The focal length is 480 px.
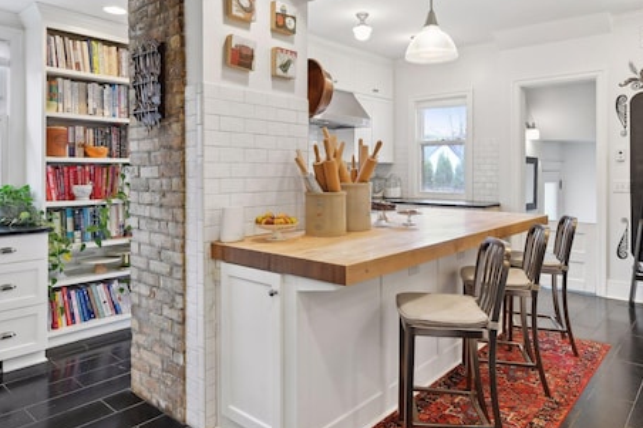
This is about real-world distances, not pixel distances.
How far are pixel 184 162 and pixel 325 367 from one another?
1240 mm

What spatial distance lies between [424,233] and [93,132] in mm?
2956

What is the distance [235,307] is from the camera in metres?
2.34

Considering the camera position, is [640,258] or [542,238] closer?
[542,238]

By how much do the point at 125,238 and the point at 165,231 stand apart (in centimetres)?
171

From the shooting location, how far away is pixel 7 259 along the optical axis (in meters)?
3.21

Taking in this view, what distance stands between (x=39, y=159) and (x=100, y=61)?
0.92 metres

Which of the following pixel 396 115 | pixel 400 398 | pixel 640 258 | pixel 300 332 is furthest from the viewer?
pixel 396 115

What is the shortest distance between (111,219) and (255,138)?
2033 mm

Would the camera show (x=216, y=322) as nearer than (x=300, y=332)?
No

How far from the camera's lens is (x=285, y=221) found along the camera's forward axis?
2.40 metres

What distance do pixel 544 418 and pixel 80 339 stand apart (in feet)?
10.7

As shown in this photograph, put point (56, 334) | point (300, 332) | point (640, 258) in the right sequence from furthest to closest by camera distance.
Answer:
point (640, 258), point (56, 334), point (300, 332)

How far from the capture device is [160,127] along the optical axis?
262cm

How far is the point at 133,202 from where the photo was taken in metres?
2.87

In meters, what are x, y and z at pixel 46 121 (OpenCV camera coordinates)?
(-2.13, -0.72, 3.73)

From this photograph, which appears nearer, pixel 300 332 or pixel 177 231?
pixel 300 332

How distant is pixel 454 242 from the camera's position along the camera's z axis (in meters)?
2.39

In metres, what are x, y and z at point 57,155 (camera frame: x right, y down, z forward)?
(-2.03, -0.46, 3.73)

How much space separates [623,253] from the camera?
14.7 ft

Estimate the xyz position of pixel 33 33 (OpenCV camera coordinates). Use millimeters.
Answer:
(-2203, -1389, 3645)

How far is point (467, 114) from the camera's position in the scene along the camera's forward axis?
5451mm

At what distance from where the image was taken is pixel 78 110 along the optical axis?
3837 mm
